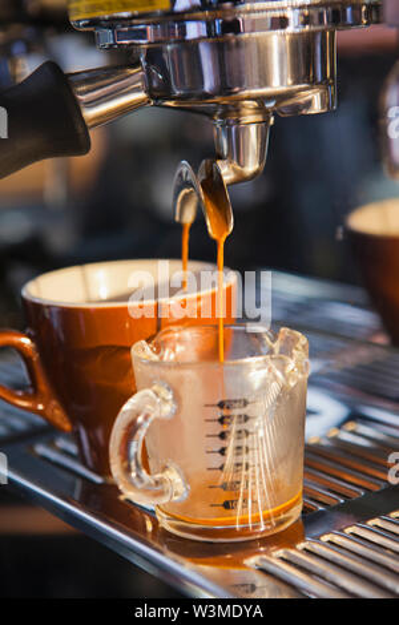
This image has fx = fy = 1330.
the cup handle near <133, 450> measured length: 37 mm
breadth of the cup handle near <133, 450>: 23 mm
range to the cup handle near <133, 450>: 434 mm
the stream of espresso near <220, 262> max extent: 57 mm
estimated width of the glass measuring beaker near <217, 430>: 62 mm
the chrome portafilter spout near <202, 197> z distance from camera: 451 mm
